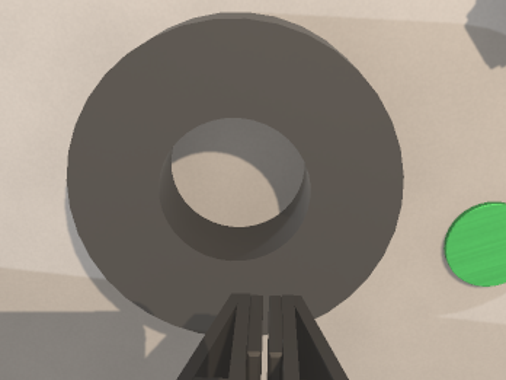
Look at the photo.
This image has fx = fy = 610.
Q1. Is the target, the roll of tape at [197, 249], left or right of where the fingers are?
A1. left

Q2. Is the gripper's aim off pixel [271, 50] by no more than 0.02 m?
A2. no

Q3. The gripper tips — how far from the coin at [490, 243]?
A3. around 0.072 m

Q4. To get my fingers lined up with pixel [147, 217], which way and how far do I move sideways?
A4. 0.026 m left

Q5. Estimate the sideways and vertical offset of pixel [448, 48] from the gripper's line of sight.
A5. 0.040 m right; 0.043 m up

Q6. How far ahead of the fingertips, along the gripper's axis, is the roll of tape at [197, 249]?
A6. around 0.029 m

